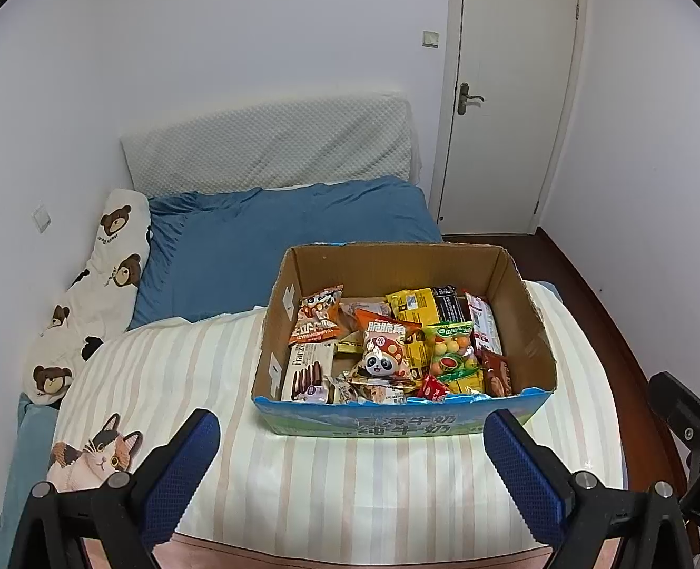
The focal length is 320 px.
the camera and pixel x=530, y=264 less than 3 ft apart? No
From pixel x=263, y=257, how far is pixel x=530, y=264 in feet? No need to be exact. 5 ft
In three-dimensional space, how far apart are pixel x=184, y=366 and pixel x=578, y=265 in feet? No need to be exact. 7 ft
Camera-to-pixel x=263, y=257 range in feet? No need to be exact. 4 ft
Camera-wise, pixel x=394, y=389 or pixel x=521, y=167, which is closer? Pixel x=394, y=389
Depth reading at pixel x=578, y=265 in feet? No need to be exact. 5 ft
